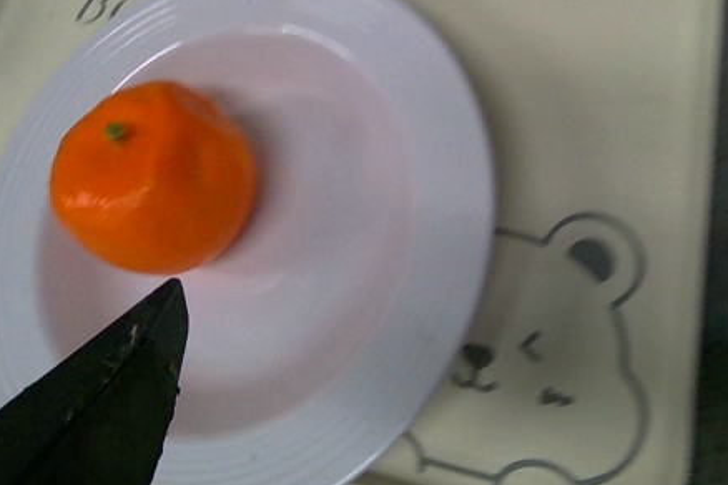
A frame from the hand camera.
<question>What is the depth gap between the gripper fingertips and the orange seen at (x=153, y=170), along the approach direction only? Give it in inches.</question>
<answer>4.8 in</answer>
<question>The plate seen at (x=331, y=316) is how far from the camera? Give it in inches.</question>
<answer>10.2 in</answer>
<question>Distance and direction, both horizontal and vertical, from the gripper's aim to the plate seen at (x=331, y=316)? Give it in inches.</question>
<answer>1.2 in left; 4.6 in down</answer>
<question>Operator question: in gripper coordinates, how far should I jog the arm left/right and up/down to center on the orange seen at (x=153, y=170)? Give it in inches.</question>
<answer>3.6 in left; 2.1 in down</answer>
